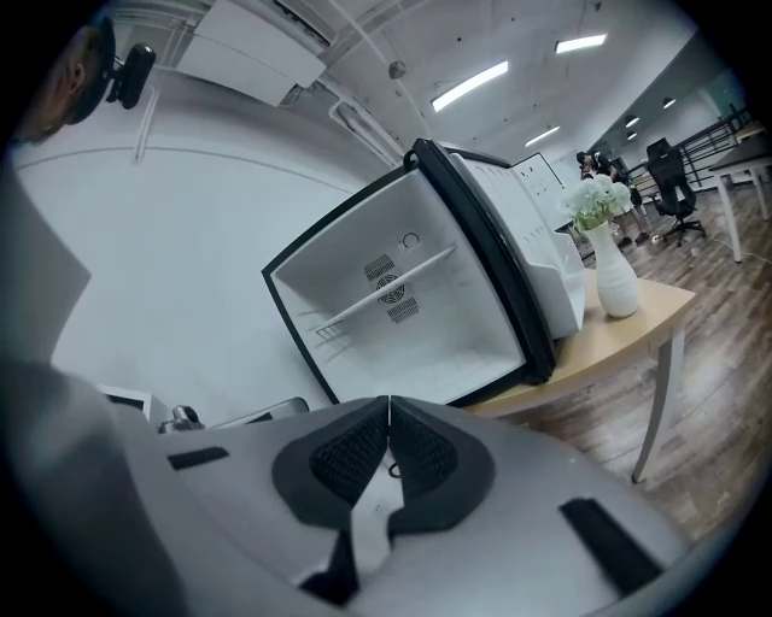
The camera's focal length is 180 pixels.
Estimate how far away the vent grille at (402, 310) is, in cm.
53.4
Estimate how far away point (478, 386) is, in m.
0.316
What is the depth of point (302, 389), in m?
0.549
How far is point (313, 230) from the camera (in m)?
0.334
